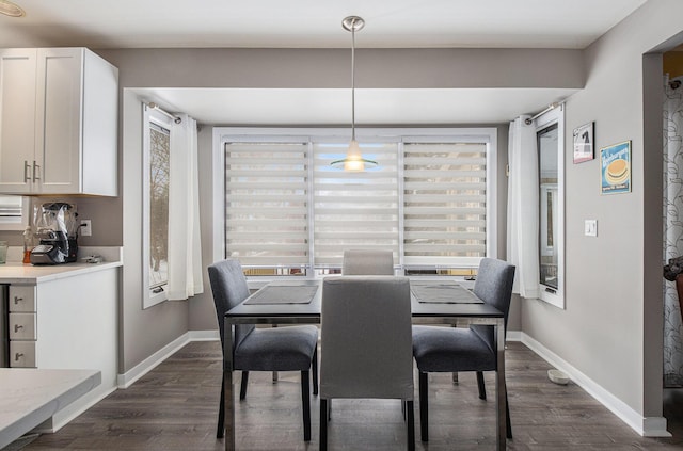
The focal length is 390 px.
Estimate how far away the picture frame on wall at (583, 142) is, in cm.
283.6
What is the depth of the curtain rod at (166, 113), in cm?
337.1
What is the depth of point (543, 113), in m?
3.393
